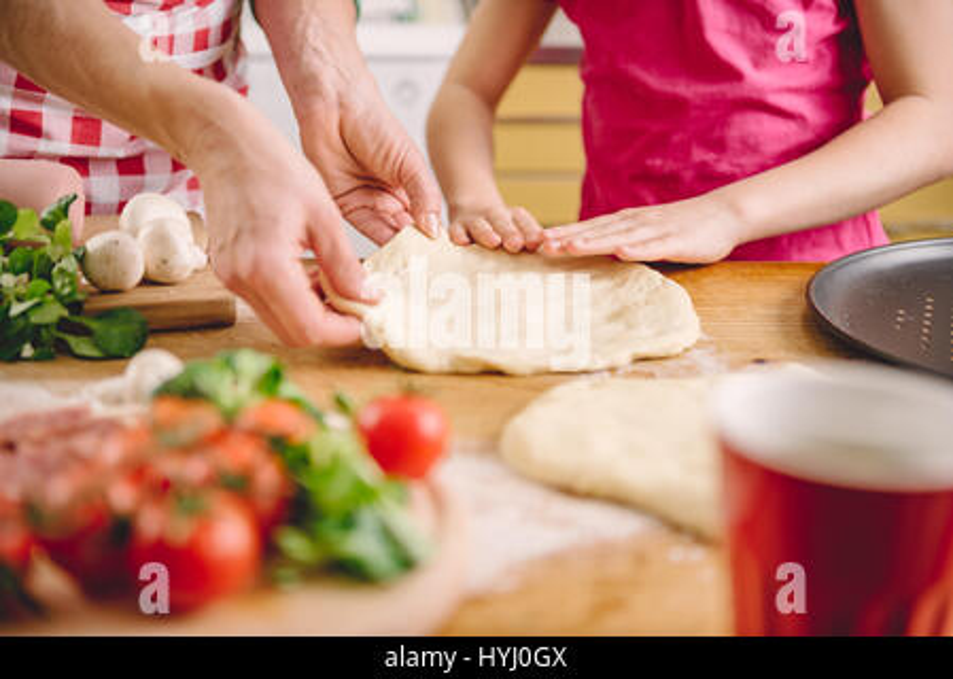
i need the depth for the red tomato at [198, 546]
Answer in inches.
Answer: Approximately 23.9in
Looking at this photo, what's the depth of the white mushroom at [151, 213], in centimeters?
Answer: Approximately 98.9cm
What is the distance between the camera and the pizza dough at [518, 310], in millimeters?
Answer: Approximately 964mm
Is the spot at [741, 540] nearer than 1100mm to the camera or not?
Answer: Yes
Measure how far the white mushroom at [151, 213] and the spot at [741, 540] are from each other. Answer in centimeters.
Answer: Approximately 55.4cm
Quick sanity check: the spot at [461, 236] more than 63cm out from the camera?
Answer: Yes
